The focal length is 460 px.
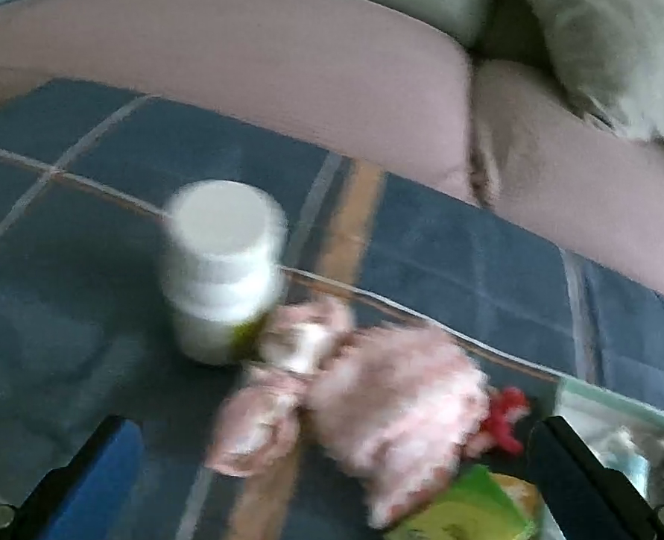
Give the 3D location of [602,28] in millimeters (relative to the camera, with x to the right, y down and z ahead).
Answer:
(448, -406, 586)

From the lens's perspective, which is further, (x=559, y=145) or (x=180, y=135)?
(x=559, y=145)

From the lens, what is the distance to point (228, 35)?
0.52 meters

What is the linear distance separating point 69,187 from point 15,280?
0.09m

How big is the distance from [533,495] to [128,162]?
36.0 cm

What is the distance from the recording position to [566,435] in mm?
90

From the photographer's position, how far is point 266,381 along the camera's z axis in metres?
0.20

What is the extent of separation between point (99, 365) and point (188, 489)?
0.275 ft

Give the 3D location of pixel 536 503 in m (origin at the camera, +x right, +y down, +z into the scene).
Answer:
(0.114, 0.129, 0.213)

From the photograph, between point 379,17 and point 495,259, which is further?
point 379,17

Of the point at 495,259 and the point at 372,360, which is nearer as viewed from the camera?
the point at 372,360

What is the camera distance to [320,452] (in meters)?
0.23

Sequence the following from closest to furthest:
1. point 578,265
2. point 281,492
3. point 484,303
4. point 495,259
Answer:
1. point 281,492
2. point 484,303
3. point 495,259
4. point 578,265

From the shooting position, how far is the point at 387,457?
0.671 ft

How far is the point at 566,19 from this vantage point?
2.032ft

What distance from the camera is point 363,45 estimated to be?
58.3 cm

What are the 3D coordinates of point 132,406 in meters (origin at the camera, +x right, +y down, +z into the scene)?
(-0.106, 0.071, 0.217)

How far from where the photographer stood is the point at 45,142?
0.32m

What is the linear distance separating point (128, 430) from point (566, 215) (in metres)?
0.48

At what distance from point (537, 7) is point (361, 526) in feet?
2.73

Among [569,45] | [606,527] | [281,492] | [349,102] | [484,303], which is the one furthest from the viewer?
[569,45]

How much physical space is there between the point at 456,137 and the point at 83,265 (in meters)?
0.43

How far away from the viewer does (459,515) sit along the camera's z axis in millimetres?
194
